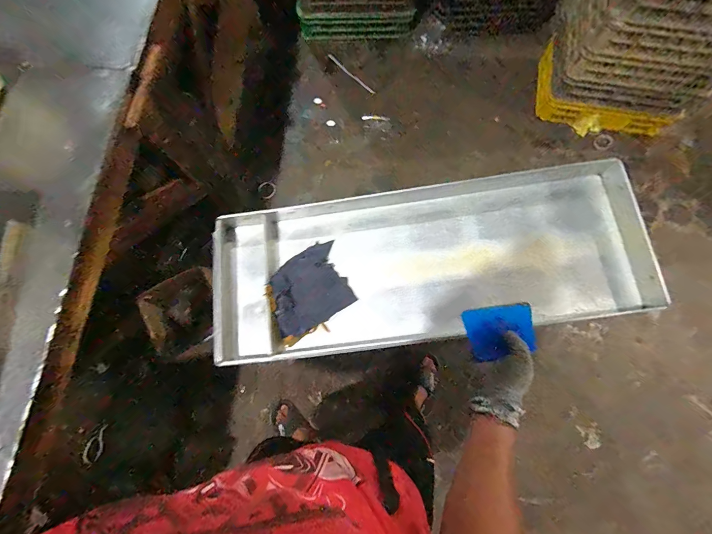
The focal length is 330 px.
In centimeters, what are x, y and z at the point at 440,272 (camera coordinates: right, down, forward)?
(20.1, 1.4, 77.7)

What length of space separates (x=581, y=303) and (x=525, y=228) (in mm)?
208

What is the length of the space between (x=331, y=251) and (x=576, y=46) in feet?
5.266

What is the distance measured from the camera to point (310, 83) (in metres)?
1.724

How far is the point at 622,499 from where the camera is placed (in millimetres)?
1345

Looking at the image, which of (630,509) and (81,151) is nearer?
(81,151)

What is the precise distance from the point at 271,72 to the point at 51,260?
3.733 ft

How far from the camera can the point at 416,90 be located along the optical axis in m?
1.961

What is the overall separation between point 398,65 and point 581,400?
6.331 ft

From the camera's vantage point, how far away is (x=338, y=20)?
170.6cm

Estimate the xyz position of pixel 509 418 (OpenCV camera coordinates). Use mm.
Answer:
(219, 215, 465)

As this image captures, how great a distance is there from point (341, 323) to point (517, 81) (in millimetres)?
1828

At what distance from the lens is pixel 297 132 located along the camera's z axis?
5.641 feet

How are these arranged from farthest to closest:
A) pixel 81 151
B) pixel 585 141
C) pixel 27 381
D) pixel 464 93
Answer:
pixel 464 93 → pixel 585 141 → pixel 81 151 → pixel 27 381

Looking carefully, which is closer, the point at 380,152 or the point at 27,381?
the point at 27,381

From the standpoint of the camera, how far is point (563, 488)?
4.464 feet

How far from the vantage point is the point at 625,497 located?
134.6cm

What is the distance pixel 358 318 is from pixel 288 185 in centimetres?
116.1

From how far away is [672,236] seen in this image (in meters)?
1.879

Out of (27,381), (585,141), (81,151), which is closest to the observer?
(27,381)

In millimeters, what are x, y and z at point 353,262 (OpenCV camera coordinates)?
(-6, -12, 806)

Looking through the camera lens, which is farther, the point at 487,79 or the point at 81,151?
the point at 487,79

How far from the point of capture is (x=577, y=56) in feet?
4.767
